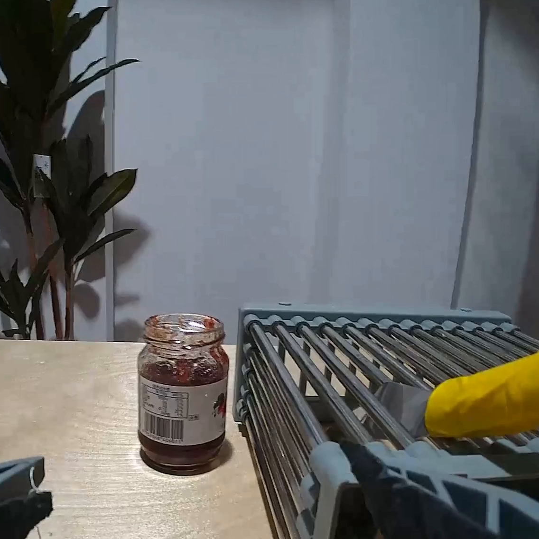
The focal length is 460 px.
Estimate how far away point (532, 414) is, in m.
0.123
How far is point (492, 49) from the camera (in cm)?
164.7
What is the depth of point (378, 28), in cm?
144.1
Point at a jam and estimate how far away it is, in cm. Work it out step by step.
Position in the image: (184, 361)
Edge pixels: (181, 471), (184, 314)
Size in pixels = √((184 - 181)² + (471 - 314)²) = 157 px
Actual size ≈ 10.0 cm
Depth = focal length · actual size / size in pixels = 460 · 10.0 / 157 = 29.3 cm
